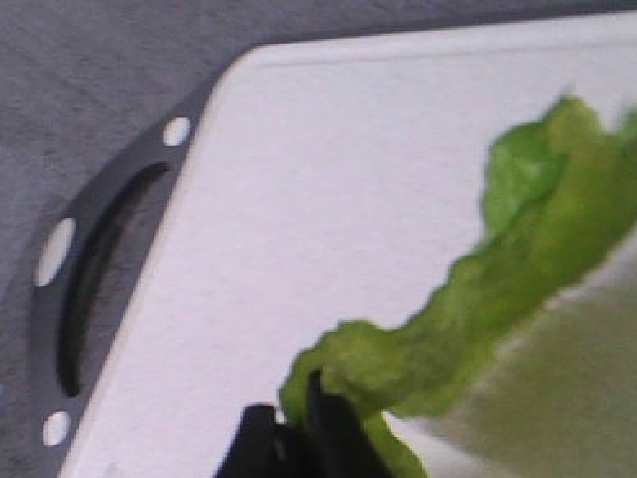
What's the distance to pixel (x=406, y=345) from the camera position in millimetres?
About 156 mm
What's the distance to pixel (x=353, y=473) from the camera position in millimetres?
About 90 mm
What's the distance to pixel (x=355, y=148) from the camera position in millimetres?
About 303 mm
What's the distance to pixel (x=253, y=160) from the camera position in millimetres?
About 341 mm
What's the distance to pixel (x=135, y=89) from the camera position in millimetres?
About 444 mm
